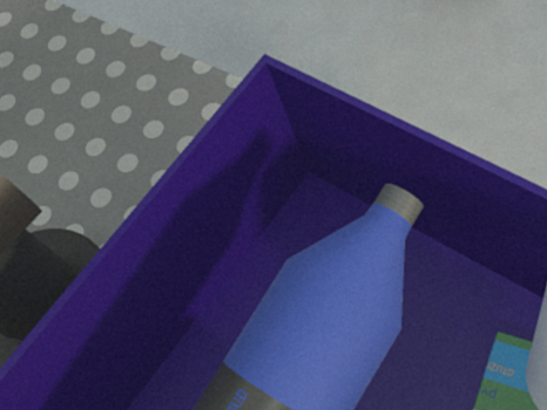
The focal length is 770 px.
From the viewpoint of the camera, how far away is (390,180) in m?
0.625

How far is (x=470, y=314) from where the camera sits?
2.068 feet

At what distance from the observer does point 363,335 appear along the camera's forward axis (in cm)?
46.1

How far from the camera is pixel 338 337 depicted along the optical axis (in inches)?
17.96

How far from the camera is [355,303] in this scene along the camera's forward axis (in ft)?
1.506

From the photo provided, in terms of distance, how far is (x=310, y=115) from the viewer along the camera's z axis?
620 millimetres
